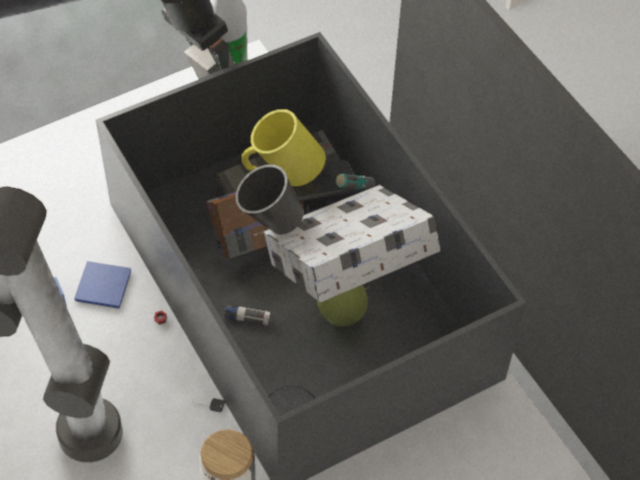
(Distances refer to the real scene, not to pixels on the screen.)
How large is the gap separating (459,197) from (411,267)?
61.5 centimetres

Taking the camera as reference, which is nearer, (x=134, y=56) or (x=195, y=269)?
(x=195, y=269)

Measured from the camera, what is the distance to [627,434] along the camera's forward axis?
255.8 centimetres

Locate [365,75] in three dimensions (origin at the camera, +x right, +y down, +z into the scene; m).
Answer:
(0.112, -0.405, 3.325)

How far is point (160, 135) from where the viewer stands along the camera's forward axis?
2.19 metres

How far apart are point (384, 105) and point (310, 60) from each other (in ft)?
3.42

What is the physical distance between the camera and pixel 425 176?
204.2 cm

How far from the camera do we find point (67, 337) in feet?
5.81

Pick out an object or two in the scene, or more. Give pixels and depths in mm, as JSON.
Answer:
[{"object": "battery", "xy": [355, 182], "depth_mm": 2129}, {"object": "key", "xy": [212, 404], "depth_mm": 2054}]

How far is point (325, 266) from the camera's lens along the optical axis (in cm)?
193.9

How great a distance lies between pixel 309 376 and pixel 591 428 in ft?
2.74

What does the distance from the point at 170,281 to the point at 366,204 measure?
323 mm

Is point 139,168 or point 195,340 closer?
point 195,340

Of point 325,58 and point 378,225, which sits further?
point 325,58

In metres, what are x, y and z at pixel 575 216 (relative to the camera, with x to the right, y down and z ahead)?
(0.452, -0.042, 2.390)

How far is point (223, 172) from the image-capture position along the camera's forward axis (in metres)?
2.21

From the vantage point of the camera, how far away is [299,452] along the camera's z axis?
1.90 metres

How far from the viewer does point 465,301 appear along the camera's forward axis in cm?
209.1
